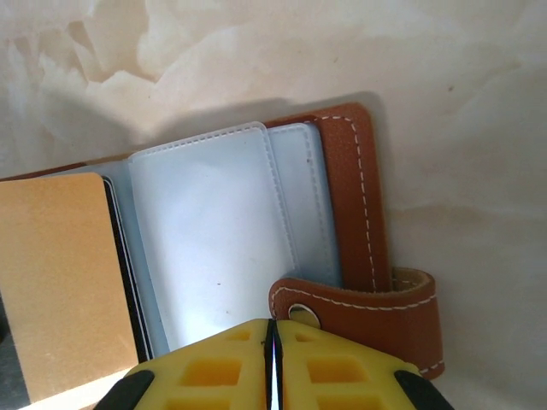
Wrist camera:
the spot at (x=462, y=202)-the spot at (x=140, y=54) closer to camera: spot at (x=462, y=202)
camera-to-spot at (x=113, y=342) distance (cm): 10.8
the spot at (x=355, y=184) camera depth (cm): 7.8
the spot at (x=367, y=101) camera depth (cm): 7.8
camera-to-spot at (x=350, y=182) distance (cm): 7.8
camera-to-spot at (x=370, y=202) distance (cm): 7.8
